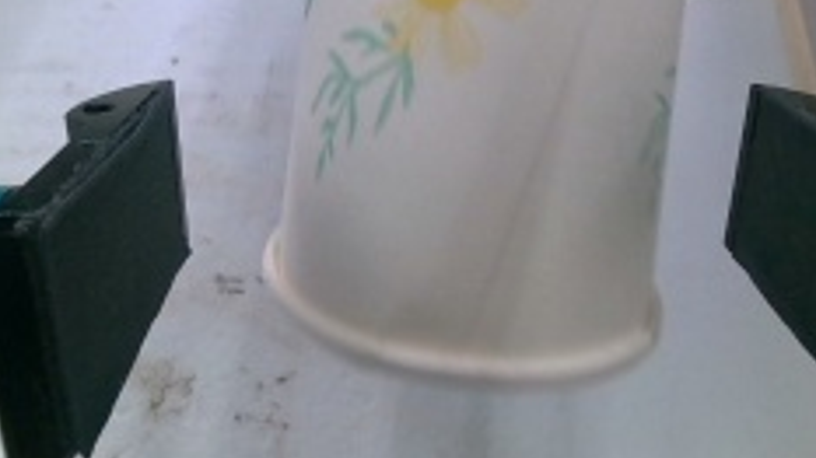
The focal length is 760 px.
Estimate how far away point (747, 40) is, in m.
0.245
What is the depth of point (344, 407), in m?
0.189
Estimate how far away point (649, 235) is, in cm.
9.6
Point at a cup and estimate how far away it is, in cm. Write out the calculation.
Pixel: (488, 85)
Endpoints: (307, 18), (677, 52)
Span in pixels = sqrt((677 - 307)^2 + (52 - 18)^2) = 372 px
Actual span: about 5.2 cm
Depth = focal length * actual span / span in pixels = 760 * 5.2 / 372 = 10.6 cm
